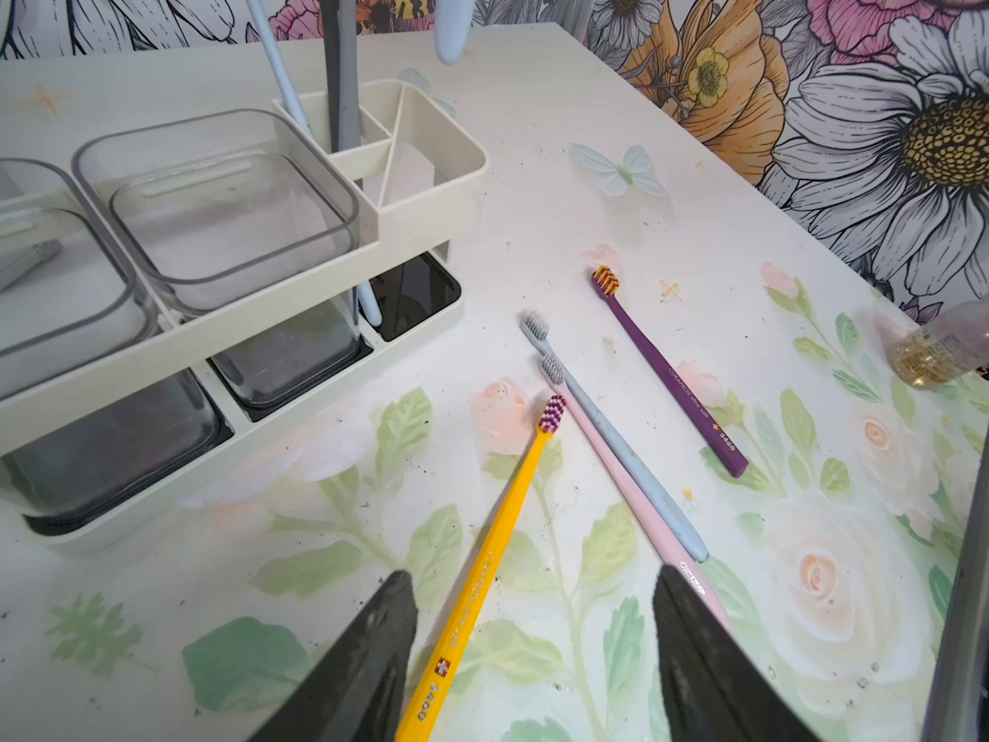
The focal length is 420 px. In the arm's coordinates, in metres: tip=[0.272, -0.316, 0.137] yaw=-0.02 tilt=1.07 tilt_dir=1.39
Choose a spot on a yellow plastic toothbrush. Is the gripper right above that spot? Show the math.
Yellow plastic toothbrush: at (489, 558)
Where the gripper would land: (468, 623)
Error right in the image ≈ 0.009 m
Error up in the image ≈ 0.027 m
Image right, in the arm's axes = (cos(yaw), sin(yaw)) = (cos(-0.02), sin(-0.02)) = (1.000, -0.020)
Image up, in the arm's axes = (-sin(yaw), cos(yaw)) = (0.020, 1.000)
Move = error right · image right + error up · image up = 0.009 · (1.000, -0.020) + 0.027 · (0.020, 1.000) = (0.010, 0.027) m
Goal = tip + move = (0.272, -0.316) + (0.010, 0.027) = (0.282, -0.289) m
Length of the move = √(0.010² + 0.027²) = 0.029 m
Lined up (within 0.02 m)? 0.029 ≥ 0.02, so no
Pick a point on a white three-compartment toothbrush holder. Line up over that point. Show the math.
White three-compartment toothbrush holder: at (436, 138)
Where the gripper would land: (468, 623)
Error right in the image ≈ -0.046 m
Error up in the image ≈ 0.208 m
Image right, in the arm's axes = (cos(yaw), sin(yaw)) = (cos(-0.02), sin(-0.02)) = (1.000, -0.020)
Image up, in the arm's axes = (-sin(yaw), cos(yaw)) = (0.020, 1.000)
Move = error right · image right + error up · image up = -0.046 · (1.000, -0.020) + 0.208 · (0.020, 1.000) = (-0.042, 0.209) m
Goal = tip + move = (0.272, -0.316) + (-0.042, 0.209) = (0.230, -0.107) m
Length of the move = √((-0.042)² + 0.209²) = 0.213 m
Lined up before moving (within 0.02 m)? 0.213 ≥ 0.02, so no
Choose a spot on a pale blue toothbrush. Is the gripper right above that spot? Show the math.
Pale blue toothbrush: at (451, 31)
Where the gripper would land: (468, 623)
Error right in the image ≈ -0.041 m
Error up in the image ≈ 0.187 m
Image right, in the arm's axes = (cos(yaw), sin(yaw)) = (cos(-0.02), sin(-0.02)) = (1.000, -0.020)
Image up, in the arm's axes = (-sin(yaw), cos(yaw)) = (0.020, 1.000)
Move = error right · image right + error up · image up = -0.041 · (1.000, -0.020) + 0.187 · (0.020, 1.000) = (-0.037, 0.188) m
Goal = tip + move = (0.272, -0.316) + (-0.037, 0.188) = (0.235, -0.128) m
Length of the move = √((-0.037)² + 0.188²) = 0.192 m
Lined up (within 0.02 m)? 0.192 ≥ 0.02, so no
